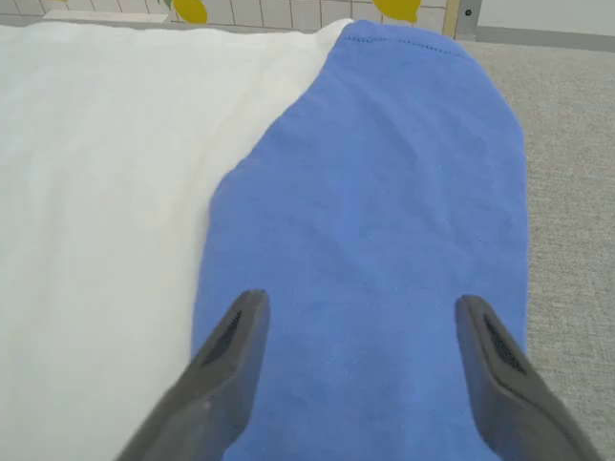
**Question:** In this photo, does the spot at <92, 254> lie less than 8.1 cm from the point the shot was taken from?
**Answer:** nope

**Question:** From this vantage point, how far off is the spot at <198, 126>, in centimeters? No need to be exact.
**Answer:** 22 cm

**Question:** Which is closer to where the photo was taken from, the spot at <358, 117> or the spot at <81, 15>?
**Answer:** the spot at <358, 117>

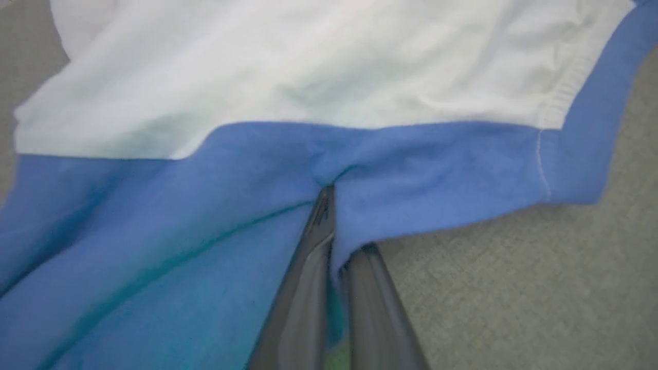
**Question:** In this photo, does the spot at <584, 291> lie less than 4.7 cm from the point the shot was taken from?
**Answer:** nope

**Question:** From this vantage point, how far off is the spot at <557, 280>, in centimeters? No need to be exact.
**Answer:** 10 cm

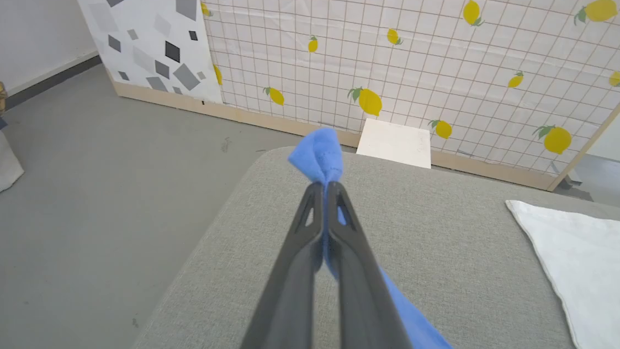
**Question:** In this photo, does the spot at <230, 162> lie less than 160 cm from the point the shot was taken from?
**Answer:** yep

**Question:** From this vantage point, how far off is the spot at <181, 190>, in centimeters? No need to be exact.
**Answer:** 89 cm

